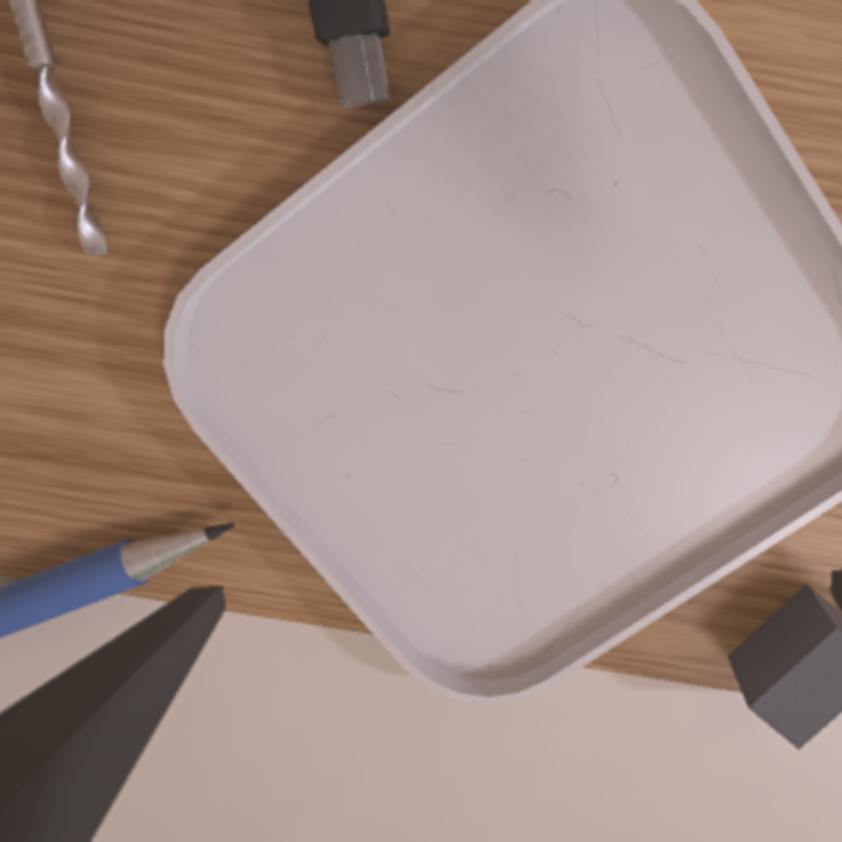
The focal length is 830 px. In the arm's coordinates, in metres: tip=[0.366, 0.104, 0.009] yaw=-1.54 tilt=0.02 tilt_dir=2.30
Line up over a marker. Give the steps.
Marker: pixel (80, 584)
Spot straight below the gripper: (530, 425)
Error right in the image ≈ -0.128 m
Error up in the image ≈ -0.042 m
Image right, in the arm's axes = (cos(yaw), sin(yaw)) = (cos(-1.54), sin(-1.54)) = (0.031, -1.000)
Image up, in the arm's axes = (-sin(yaw), cos(yaw)) = (1.000, 0.031)
Move = error right * image right + error up * image up = -0.128 * (0.031, -1.000) + (-0.042) * (1.000, 0.031) = (-0.046, 0.127) m
Target = tip + move = (0.366, 0.104) + (-0.046, 0.127) = (0.320, 0.231) m
Distance to move = sqrt((-0.046)^2 + 0.127^2) = 0.135 m
Lined up before the move (within 0.02 m)? 0.135 >= 0.02, so no
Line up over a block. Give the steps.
Block: pixel (803, 667)
Spot straight below the gripper: (530, 425)
Error right in the image ≈ 0.074 m
Error up in the image ≈ -0.064 m
Image right, in the arm's axes = (cos(yaw), sin(yaw)) = (cos(-1.54), sin(-1.54)) = (0.031, -1.000)
Image up, in the arm's axes = (-sin(yaw), cos(yaw)) = (1.000, 0.031)
Move = error right * image right + error up * image up = 0.074 * (0.031, -1.000) + (-0.064) * (1.000, 0.031) = (-0.062, -0.076) m
Target = tip + move = (0.366, 0.104) + (-0.062, -0.076) = (0.304, 0.028) m
Distance to move = sqrt((-0.062)^2 + (-0.076)^2) = 0.098 m
Lined up before the move (within 0.02 m)? 0.098 >= 0.02, so no
